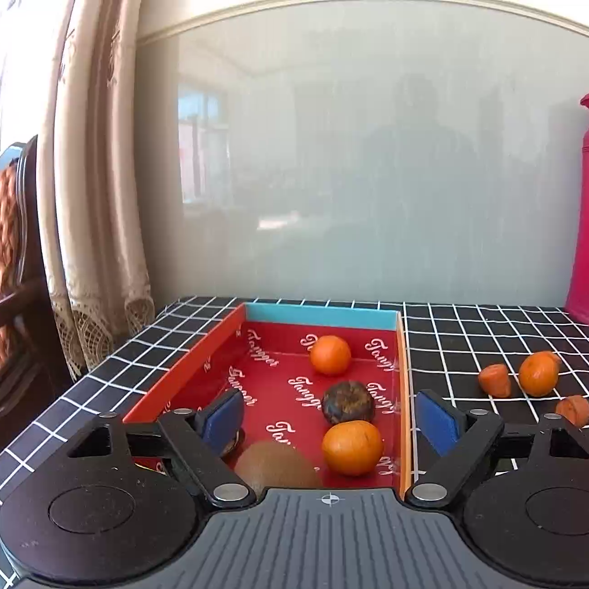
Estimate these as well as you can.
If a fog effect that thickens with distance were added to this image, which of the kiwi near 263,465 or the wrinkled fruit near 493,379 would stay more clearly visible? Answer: the kiwi
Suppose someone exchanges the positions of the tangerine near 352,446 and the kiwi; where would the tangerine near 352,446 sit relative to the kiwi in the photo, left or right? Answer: left
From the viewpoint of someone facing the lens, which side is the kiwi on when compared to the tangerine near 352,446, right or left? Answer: right
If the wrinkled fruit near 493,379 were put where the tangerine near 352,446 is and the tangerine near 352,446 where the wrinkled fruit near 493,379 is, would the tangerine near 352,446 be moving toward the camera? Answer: no
